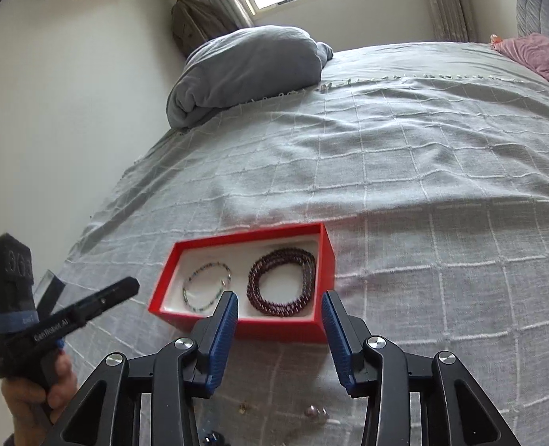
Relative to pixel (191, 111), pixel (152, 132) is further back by 837 millimetres.
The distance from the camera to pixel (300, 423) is 147 millimetres.
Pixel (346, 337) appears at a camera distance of 79 millimetres.
